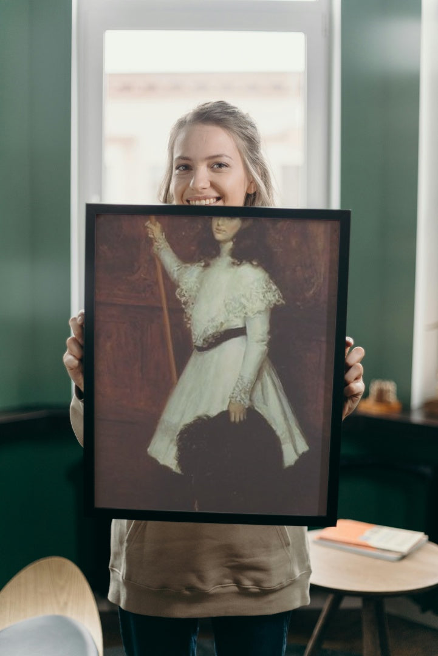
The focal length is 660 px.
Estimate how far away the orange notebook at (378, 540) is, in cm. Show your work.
Edge pixels: (318, 531), (418, 548)
True size ~ 30.4 cm
Apparent size = sqrt((418 - 318)**2 + (548 - 531)**2) = 101 px
Depth = focal length * true size / apparent size = 660 * 30.4 / 101 = 198.7 cm
